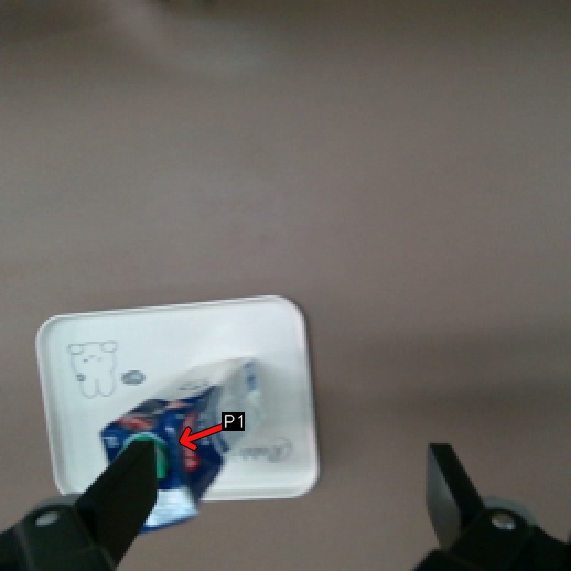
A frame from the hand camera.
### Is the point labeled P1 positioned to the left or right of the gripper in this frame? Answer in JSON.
{"estimate": "left"}

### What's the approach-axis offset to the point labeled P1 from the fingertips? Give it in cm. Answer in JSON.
{"estimate_cm": 15.3}

